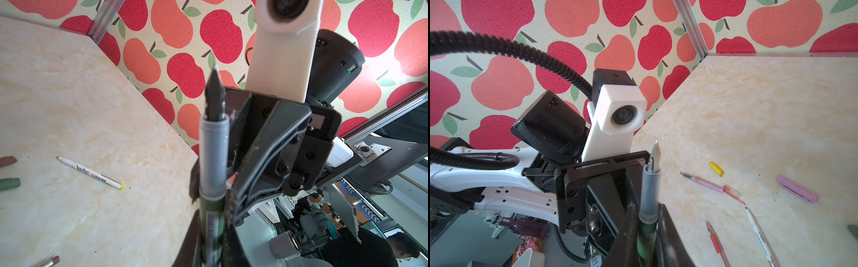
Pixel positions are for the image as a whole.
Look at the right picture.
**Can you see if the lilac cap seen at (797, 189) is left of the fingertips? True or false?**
false

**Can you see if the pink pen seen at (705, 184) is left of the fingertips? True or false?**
false

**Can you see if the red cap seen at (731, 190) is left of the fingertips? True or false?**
false

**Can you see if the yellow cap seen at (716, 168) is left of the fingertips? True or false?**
false

